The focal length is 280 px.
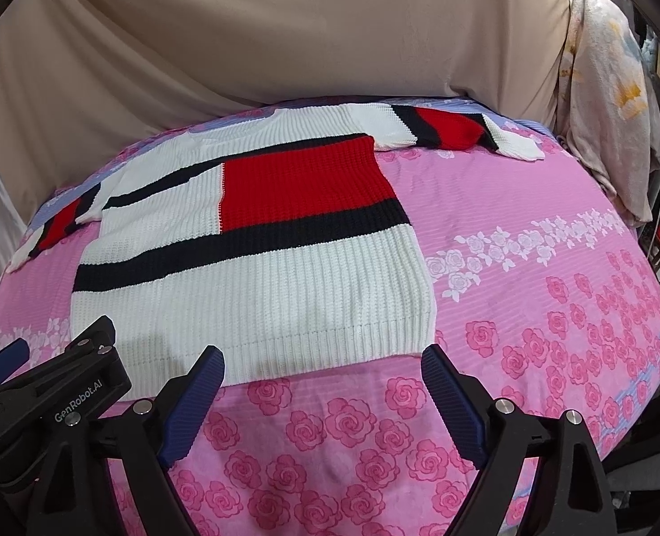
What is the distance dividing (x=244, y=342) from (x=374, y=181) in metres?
0.286

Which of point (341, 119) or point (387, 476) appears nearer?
point (387, 476)

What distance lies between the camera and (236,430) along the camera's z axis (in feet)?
0.681

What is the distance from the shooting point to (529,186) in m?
0.410

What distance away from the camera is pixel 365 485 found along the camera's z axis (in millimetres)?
177

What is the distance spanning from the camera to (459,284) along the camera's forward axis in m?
0.293

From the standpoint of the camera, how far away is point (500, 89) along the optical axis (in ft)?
1.592

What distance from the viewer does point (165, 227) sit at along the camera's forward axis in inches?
14.02

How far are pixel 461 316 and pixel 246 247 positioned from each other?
0.261m

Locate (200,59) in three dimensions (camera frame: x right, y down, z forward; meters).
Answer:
(-0.276, -0.455, 0.419)

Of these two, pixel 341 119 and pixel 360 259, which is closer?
pixel 360 259

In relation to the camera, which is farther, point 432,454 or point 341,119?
point 341,119

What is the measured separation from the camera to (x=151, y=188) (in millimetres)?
407

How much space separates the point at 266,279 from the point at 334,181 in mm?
190

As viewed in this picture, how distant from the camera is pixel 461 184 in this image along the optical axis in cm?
39.1

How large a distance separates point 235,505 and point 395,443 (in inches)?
6.08

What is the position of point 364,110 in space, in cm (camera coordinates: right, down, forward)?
(7.4, -33.7, 52.0)
